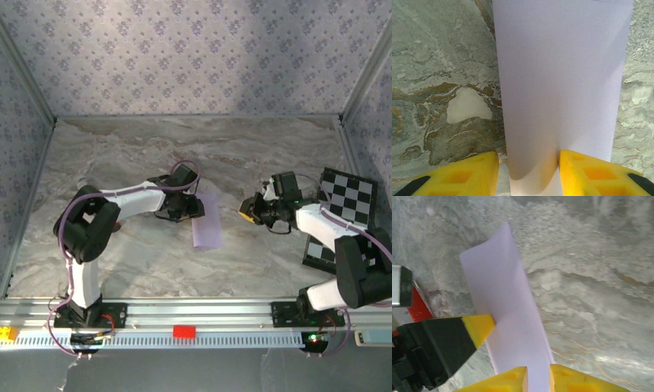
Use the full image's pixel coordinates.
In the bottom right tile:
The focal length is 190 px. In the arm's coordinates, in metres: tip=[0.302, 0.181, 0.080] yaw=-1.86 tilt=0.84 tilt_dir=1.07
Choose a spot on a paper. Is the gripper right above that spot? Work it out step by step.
Paper: at (511, 307)
Where the gripper would land: (603, 334)
Error right in the image ≈ -0.107 m
Error up in the image ≈ -0.003 m
Image right, in the arm's axes = (cos(yaw), sin(yaw)) = (cos(-1.86), sin(-1.86)) = (-0.285, -0.958)
Image up, in the arm's axes = (-sin(yaw), cos(yaw)) = (0.958, -0.285)
Move = error right * image right + error up * image up = -0.107 * (-0.285, -0.958) + (-0.003) * (0.958, -0.285) = (0.028, 0.103) m
Target = tip + move = (0.302, 0.181) + (0.028, 0.103) = (0.330, 0.284) m
Length of the move = sqrt(0.028^2 + 0.103^2) = 0.107 m
Lined up (within 0.02 m)? 0.107 >= 0.02, so no
